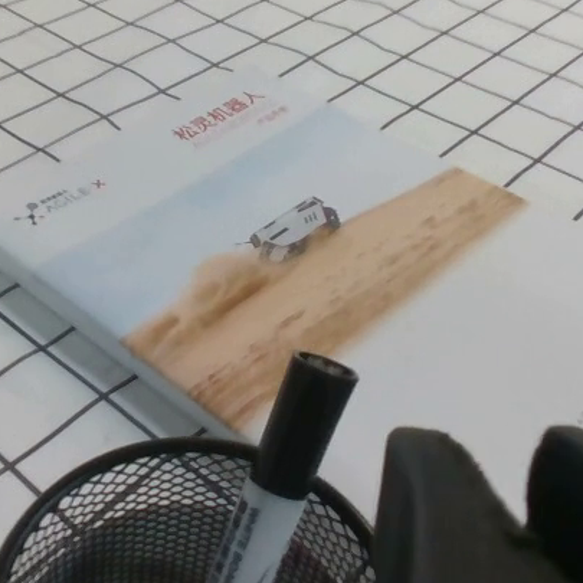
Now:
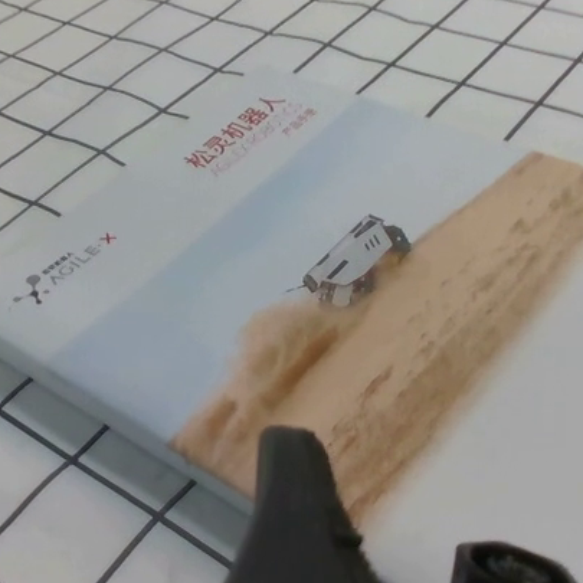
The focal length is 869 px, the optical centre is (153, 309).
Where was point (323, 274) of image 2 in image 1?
[266, 235]
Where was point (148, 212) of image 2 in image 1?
[134, 168]
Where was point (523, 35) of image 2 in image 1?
[476, 75]
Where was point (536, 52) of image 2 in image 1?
[483, 90]
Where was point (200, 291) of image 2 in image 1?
[165, 234]
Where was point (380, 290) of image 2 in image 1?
[309, 253]
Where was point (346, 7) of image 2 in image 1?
[333, 29]
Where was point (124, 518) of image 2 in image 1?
[77, 394]
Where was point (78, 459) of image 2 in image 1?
[47, 348]
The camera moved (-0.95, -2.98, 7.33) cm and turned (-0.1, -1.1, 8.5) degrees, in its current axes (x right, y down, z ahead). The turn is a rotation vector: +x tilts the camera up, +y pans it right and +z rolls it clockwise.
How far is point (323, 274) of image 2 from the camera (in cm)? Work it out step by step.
In image 1: (266, 235)
Lens distortion: small
Without the rotation = (266, 235) rotated by (0.1, 1.1, -8.5) degrees = (271, 216)
Shift in y = 216 - 274 = -58 px
Pixels from centre = 216 - 309 = -93 px
Depth = (focal length * move down - pixels from centre * move ahead) / shift = (869 * (-2.98) - (-93) * 7.33) / (-58) = (-2589.62 - (-681.69)) / (-58) = -1907.93 / (-58) = 32.9 cm
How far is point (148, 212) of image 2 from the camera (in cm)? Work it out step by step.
In image 1: (134, 168)
Lens distortion: small
Without the rotation = (134, 168) rotated by (0.1, 1.1, -8.5) degrees = (130, 170)
Shift in y = 170 - 212 = -42 px
Pixels from centre = 170 - 309 = -139 px
Depth = (focal length * move down - pixels from centre * move ahead) / shift = (869 * (-2.98) - (-139) * 7.33) / (-42) = (-2589.62 - (-1018.87)) / (-42) = -1570.75 / (-42) = 37.4 cm
